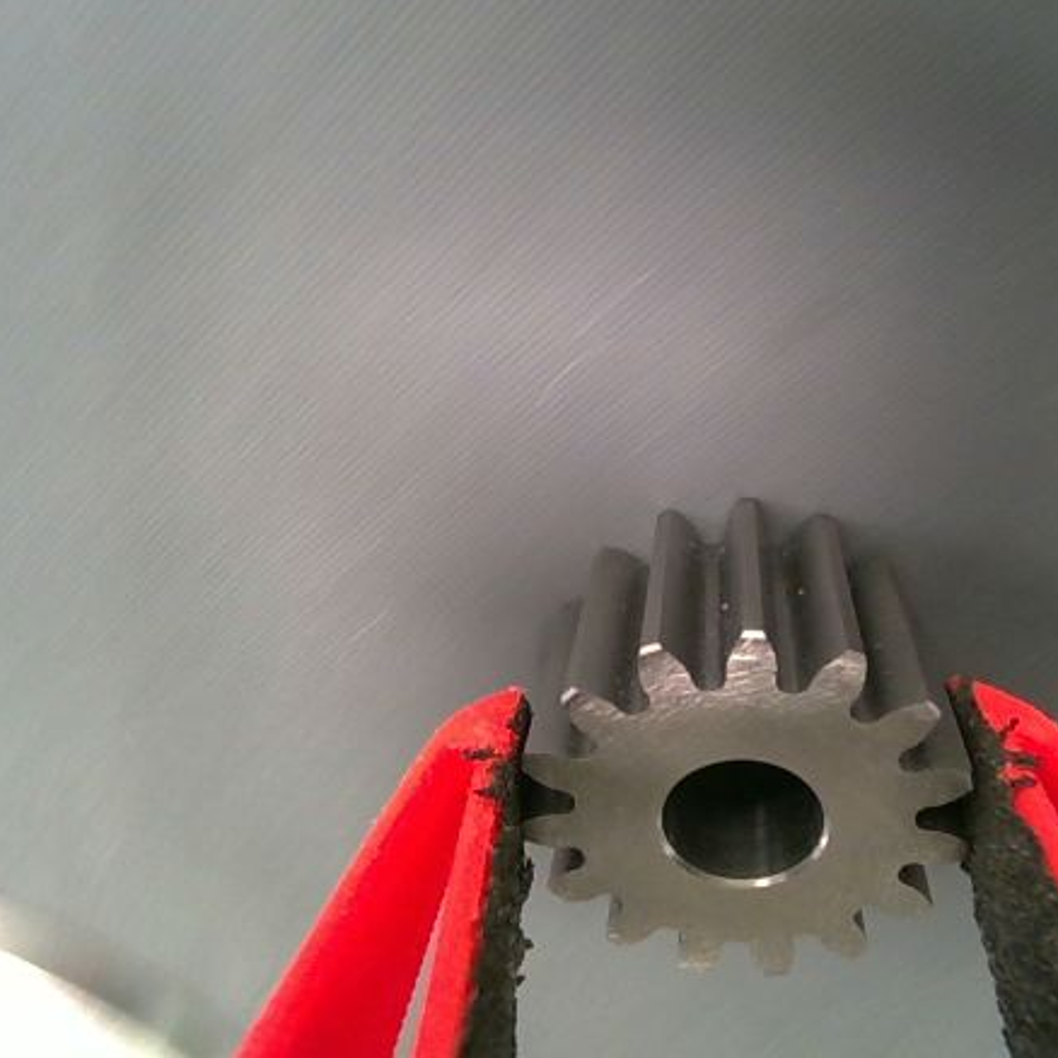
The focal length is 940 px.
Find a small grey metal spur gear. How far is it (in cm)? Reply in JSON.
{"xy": [750, 798], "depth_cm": 9.3}
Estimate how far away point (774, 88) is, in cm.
8.6
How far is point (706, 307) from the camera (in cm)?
9.5
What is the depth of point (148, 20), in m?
0.084
